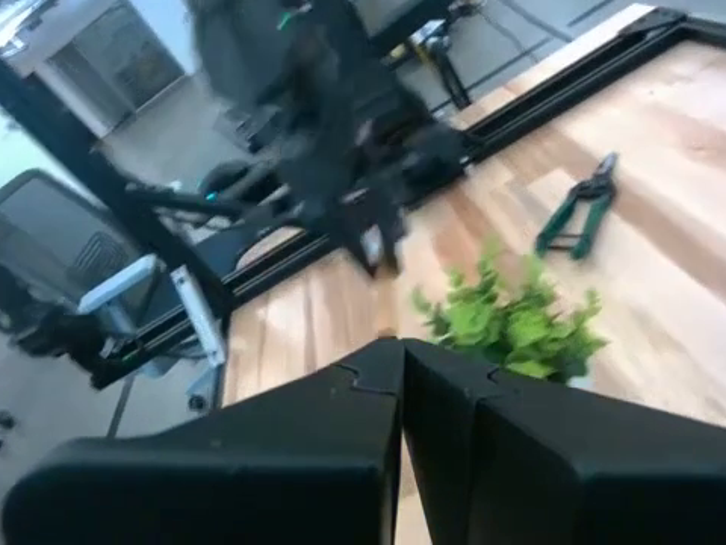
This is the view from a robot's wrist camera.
### What's the camera's distance to the surface at column 147, row 280?
A. 73.2cm
B. 142.3cm
C. 37.7cm
D. 276.7cm
B

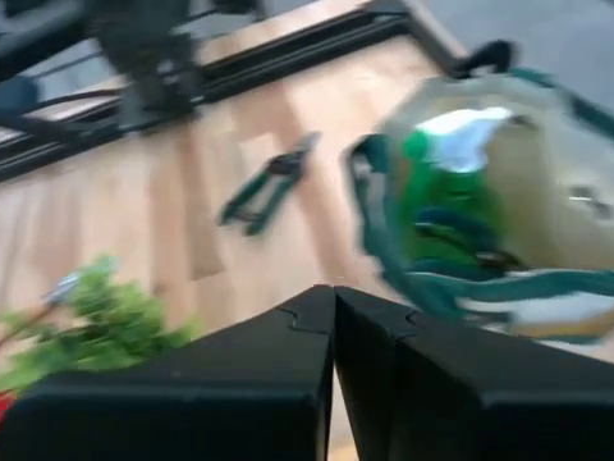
### What's the camera's distance to the surface at column 549, row 185?
A. 28.2cm
B. 16.9cm
A

